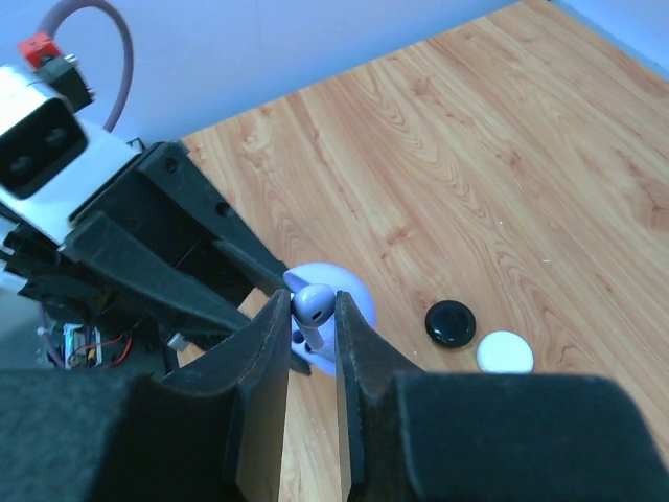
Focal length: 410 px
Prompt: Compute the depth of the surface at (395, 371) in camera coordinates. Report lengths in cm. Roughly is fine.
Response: Looks like 8 cm.

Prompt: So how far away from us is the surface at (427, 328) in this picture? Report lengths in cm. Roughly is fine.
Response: About 41 cm.

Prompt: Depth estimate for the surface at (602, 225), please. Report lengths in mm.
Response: 446 mm from the camera.

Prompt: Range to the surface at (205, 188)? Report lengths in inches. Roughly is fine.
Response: The depth is 8 in.

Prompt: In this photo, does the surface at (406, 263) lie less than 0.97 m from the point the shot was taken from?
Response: Yes.

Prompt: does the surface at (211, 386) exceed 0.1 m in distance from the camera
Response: No.

